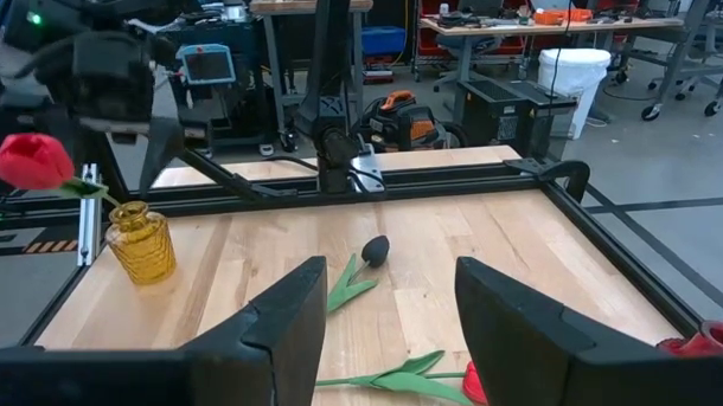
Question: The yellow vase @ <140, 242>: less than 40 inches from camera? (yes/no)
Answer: Yes

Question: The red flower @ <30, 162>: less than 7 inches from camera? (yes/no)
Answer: No

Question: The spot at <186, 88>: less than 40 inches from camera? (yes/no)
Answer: No

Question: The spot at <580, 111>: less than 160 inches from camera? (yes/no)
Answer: Yes

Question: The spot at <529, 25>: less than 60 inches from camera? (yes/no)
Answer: No

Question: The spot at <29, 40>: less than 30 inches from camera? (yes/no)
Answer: Yes

